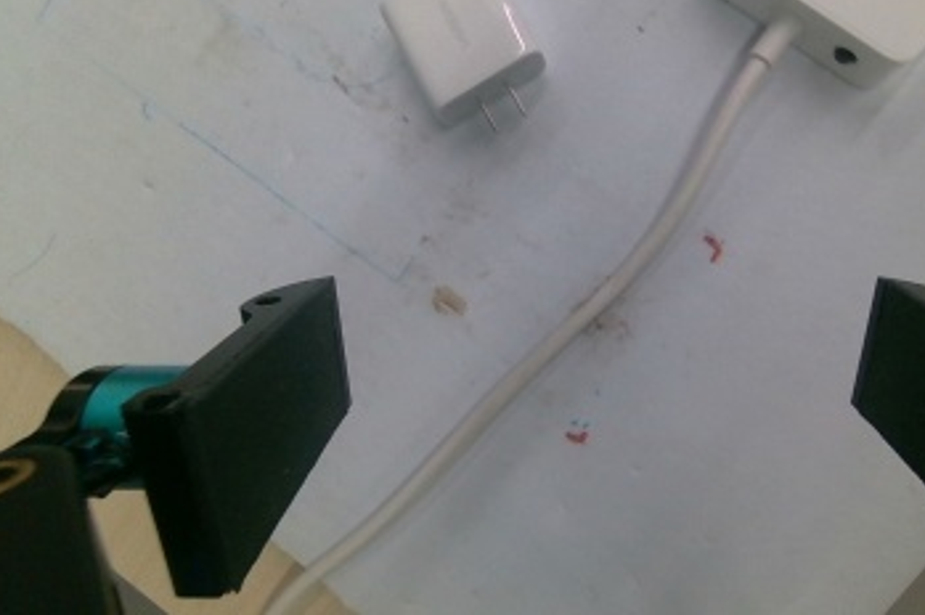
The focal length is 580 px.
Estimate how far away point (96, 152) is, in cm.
26.4
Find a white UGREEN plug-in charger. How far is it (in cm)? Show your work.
Pixel: (451, 19)
Opposite edges: (414, 74), (517, 19)
Apparent size = sqrt((517 - 414)^2 + (74 - 19)^2) = 117 px
Real size ≈ 4.3 cm
Depth = focal length * real size / apparent size = 580 * 4.3 / 117 = 21.3 cm
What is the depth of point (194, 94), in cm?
25.7
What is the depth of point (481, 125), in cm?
24.1
